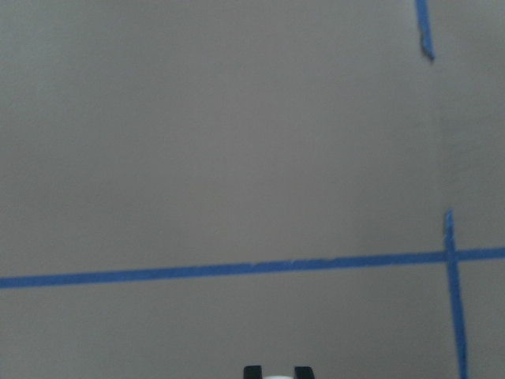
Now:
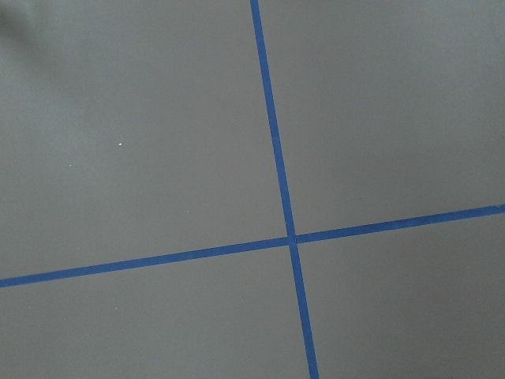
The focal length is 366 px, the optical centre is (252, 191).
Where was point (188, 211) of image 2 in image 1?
out of view
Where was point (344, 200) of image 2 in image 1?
[51, 246]
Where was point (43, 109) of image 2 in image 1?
out of view
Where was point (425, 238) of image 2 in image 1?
[147, 307]
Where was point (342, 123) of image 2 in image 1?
[61, 140]
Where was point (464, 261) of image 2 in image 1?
[191, 341]
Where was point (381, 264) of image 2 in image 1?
[87, 334]
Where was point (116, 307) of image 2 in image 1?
out of view
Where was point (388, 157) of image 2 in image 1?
[115, 193]
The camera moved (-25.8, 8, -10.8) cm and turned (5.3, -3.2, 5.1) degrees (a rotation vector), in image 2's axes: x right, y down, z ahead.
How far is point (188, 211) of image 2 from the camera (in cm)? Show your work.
In image 1: out of view, so can't triangulate
Depth by eye ≈ 44.3 cm
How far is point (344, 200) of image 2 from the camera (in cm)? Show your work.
In image 1: (51, 246)
Lens distortion: small
Corrected for the turn = (51, 246) rotated by (-5.3, 3.2, -5.1) degrees = (80, 296)
Parallax in x = 80 - 344 = -264 px
Pixels from centre = 80 - 252 = -172 px
Depth = (focal length · move right - pixels from centre · move ahead) / parallax = (366 · (-25.8) - (-172) · (-10.8)) / (-264) = (-9442.8 - 1857.6) / (-264) = -11300.4 / (-264) = 42.8 cm
